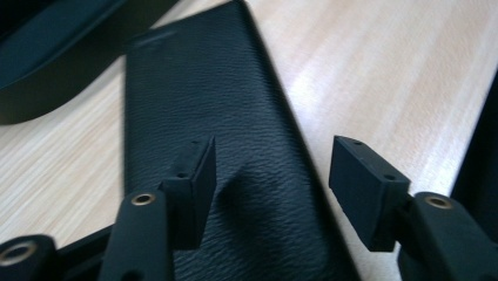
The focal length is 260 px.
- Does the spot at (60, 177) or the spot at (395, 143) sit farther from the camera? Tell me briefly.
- I think the spot at (60, 177).
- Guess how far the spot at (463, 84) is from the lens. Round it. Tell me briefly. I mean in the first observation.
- Roughly 5 inches.
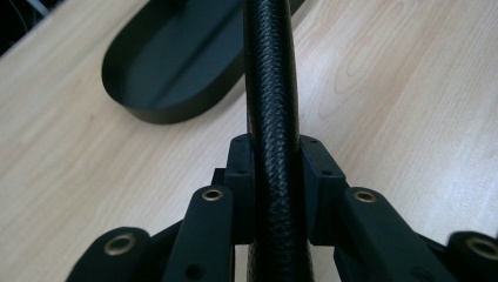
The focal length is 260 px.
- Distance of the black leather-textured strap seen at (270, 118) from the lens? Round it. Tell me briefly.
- That's 4 inches.
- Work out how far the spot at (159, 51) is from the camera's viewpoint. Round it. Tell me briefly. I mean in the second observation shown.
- About 12 inches.
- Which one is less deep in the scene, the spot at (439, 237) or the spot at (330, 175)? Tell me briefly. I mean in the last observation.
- Looks like the spot at (330, 175).
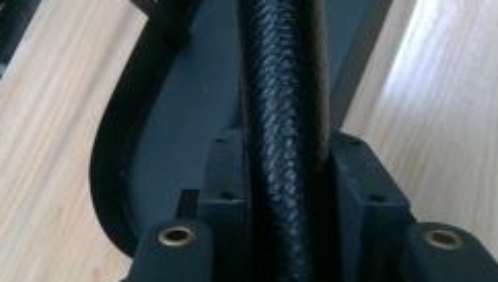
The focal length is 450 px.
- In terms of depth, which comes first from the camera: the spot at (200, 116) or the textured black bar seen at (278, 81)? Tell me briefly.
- the textured black bar seen at (278, 81)
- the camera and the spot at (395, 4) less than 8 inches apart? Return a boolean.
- False
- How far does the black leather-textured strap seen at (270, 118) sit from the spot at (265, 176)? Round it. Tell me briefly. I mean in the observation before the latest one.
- My estimate is 1 inch.
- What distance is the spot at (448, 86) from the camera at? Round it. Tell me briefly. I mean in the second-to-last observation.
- Estimated at 8 inches.
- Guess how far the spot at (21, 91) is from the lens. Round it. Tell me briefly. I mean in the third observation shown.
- About 16 inches from the camera.
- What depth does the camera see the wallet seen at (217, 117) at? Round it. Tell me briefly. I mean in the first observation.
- 5 inches from the camera.
